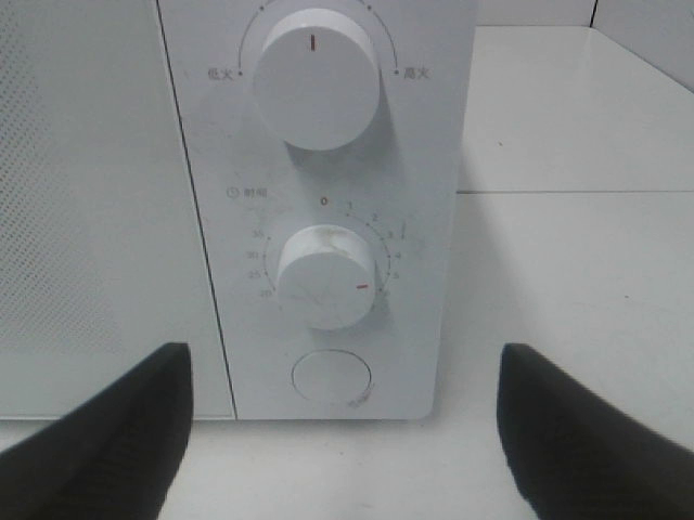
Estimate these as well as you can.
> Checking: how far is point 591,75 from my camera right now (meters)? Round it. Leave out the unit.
0.76
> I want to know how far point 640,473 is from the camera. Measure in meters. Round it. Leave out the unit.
0.07
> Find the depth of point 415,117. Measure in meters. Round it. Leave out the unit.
0.18
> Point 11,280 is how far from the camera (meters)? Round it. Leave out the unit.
0.22
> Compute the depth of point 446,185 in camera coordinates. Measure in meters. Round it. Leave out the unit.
0.19
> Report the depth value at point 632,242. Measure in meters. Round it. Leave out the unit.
0.41
